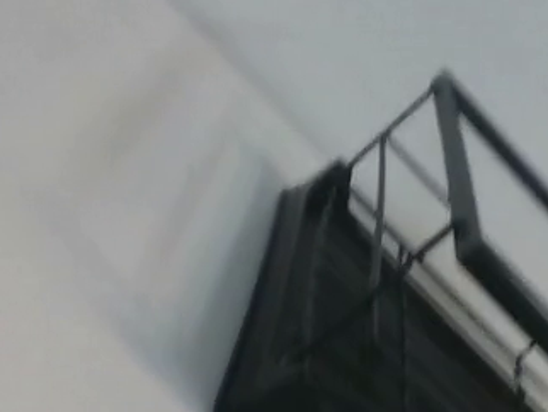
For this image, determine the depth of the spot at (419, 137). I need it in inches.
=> about 30.4 inches
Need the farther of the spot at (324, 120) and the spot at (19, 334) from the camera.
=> the spot at (324, 120)
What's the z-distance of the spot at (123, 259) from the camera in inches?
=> about 18.8 inches
